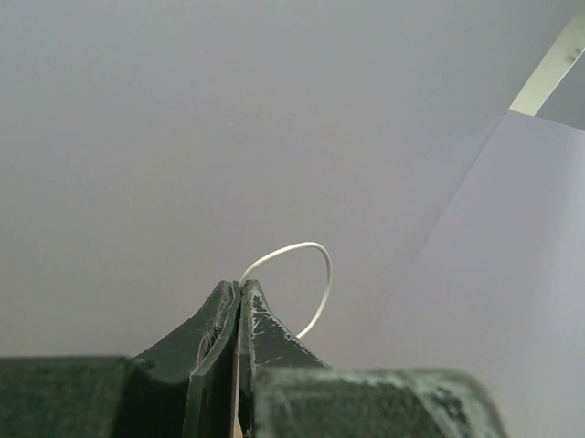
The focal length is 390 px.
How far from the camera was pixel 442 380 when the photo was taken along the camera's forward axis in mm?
34

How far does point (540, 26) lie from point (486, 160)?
0.276m

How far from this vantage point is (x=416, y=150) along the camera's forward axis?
0.811 m

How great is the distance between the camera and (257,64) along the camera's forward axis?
22.16 inches

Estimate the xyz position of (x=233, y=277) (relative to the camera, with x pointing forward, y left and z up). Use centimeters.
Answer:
(73.6, 11.3, -11.1)

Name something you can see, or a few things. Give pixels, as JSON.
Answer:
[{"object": "white cable", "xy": [329, 275]}]

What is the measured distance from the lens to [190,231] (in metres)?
0.645

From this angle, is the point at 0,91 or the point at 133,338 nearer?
the point at 0,91

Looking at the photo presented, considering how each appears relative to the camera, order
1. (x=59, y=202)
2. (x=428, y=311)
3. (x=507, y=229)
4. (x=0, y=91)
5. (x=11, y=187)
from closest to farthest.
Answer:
(x=0, y=91) < (x=11, y=187) < (x=59, y=202) < (x=507, y=229) < (x=428, y=311)

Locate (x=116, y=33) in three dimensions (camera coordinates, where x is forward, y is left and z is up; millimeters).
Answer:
(460, 214, 226)

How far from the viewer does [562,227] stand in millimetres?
778

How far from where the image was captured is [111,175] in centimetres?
53.9

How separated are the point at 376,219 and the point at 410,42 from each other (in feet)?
1.138

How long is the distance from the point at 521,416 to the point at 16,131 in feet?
3.128

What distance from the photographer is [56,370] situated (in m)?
0.032

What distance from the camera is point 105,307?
63.6cm

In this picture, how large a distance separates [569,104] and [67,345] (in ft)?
4.289

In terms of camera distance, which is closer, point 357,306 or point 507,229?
point 507,229
